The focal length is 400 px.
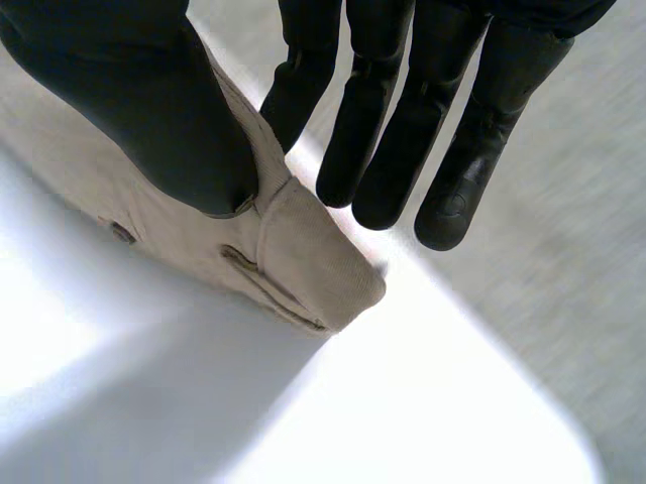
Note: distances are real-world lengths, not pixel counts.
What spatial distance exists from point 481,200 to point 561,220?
4.27 inches

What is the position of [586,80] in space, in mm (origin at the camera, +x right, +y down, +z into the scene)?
(344, -204, 507)

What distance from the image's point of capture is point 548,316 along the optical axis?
0.578 metres

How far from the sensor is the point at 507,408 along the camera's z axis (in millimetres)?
461

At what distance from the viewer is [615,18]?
1.586ft

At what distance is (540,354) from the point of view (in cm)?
59.3

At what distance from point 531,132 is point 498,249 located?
17.2cm

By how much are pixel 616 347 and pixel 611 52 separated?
390 millimetres

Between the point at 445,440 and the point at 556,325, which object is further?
the point at 556,325

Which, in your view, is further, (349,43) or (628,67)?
(349,43)

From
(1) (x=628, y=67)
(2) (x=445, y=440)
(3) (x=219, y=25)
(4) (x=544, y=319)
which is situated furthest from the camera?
(3) (x=219, y=25)

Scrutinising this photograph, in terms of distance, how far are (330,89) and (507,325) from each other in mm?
472

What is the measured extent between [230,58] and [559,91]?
544mm

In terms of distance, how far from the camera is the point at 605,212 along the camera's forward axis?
0.524 meters

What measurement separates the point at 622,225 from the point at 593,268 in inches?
2.66

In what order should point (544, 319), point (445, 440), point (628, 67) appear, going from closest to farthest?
point (445, 440) < point (628, 67) < point (544, 319)

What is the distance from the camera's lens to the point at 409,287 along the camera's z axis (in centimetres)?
52.1

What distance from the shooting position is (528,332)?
1.952 ft

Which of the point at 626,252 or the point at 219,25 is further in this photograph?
the point at 219,25

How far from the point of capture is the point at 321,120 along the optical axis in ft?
2.240

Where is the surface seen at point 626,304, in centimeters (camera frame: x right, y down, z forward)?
(41.5, 8.8, 53.2)

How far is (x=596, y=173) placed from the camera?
0.521 metres

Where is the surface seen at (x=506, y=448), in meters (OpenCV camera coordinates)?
(0.191, 0.214, 0.402)
